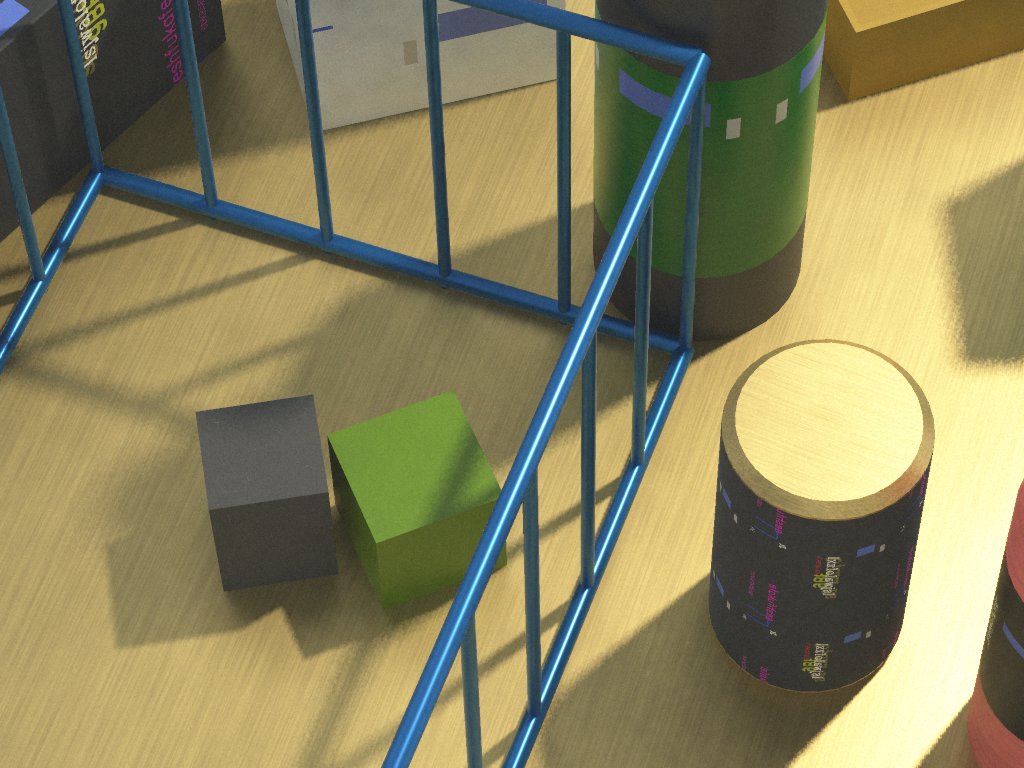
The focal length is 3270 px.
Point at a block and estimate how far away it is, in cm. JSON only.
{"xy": [267, 492], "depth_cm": 107.8}
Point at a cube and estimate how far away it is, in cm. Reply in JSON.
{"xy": [413, 496], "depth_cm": 108.7}
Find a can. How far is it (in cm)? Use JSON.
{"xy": [817, 513], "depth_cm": 99.6}
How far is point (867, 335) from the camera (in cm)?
117.4
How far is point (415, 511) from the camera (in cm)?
108.4
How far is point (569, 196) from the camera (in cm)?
111.4
